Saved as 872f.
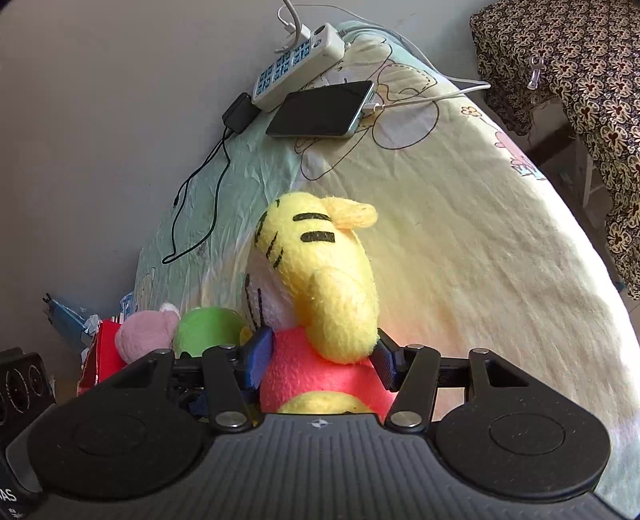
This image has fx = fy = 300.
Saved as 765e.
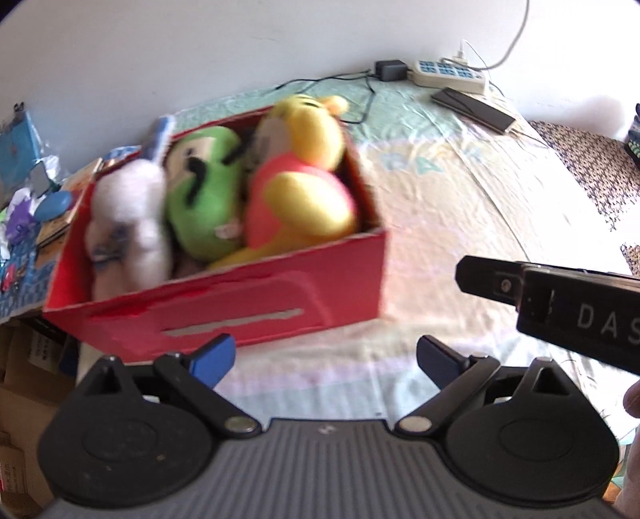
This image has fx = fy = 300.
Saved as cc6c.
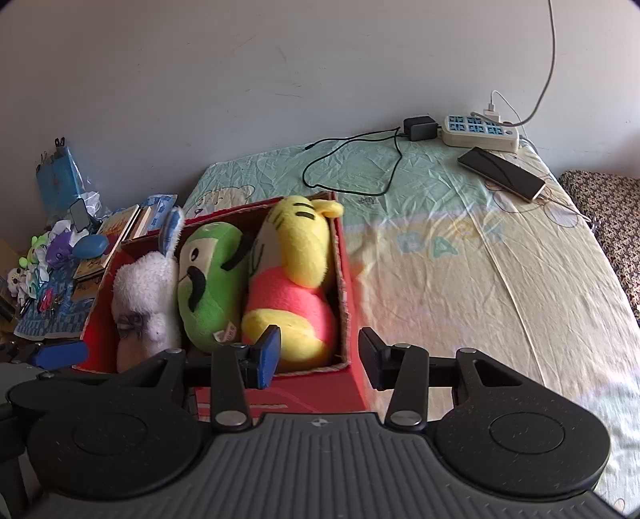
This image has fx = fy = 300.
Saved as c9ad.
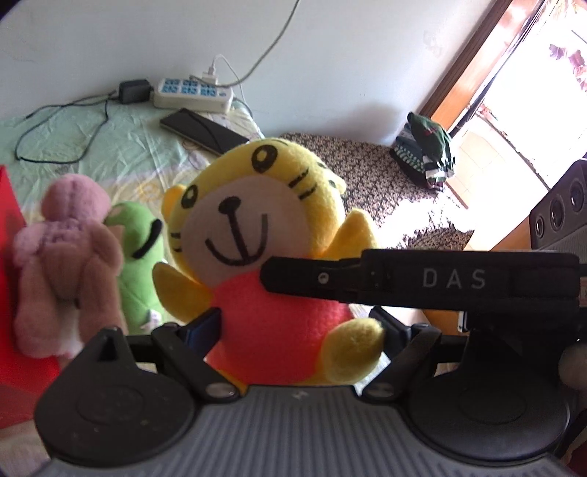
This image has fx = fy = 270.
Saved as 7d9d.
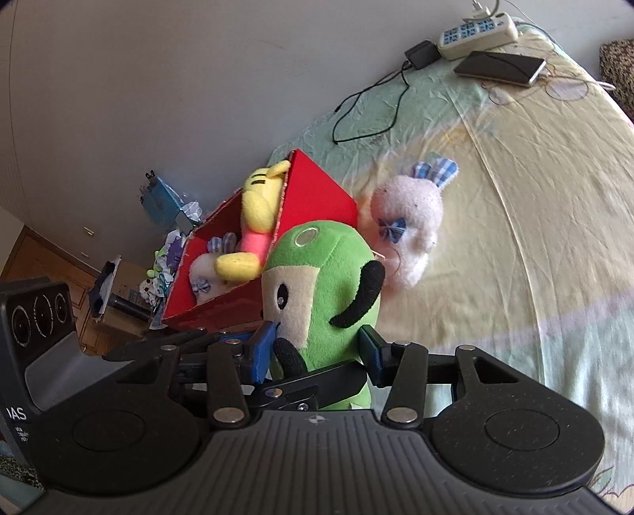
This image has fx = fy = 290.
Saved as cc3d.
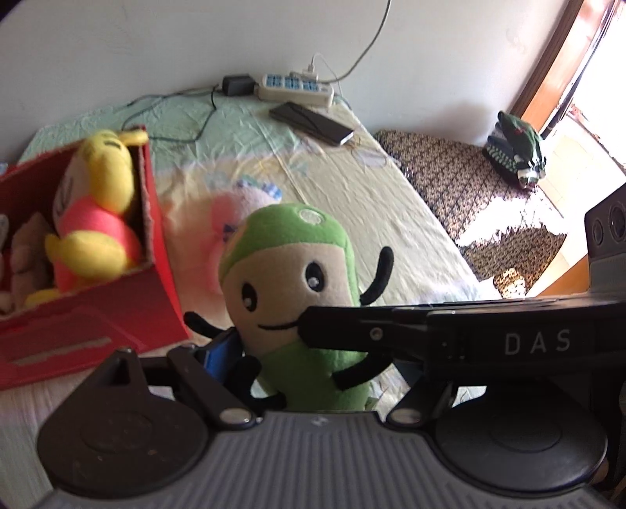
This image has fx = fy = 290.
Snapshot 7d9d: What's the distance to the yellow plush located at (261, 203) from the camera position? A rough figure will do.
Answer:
30 cm
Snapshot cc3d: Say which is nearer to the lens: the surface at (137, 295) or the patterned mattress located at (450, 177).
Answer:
The surface at (137, 295)
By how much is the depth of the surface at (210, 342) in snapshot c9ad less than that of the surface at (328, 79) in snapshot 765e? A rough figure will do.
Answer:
46 cm
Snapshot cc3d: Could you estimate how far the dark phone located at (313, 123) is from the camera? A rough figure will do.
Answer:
51 cm
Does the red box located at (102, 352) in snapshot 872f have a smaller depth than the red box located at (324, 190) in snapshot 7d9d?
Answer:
Yes
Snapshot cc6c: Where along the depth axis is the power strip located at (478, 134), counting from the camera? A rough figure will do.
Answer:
49 cm
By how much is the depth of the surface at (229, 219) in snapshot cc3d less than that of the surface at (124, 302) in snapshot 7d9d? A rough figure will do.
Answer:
77 cm
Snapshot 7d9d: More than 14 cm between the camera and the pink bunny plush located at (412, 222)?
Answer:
Yes
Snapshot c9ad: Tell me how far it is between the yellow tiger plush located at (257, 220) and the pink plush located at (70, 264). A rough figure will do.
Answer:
14 cm
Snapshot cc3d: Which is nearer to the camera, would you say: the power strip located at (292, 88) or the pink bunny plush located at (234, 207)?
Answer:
The pink bunny plush
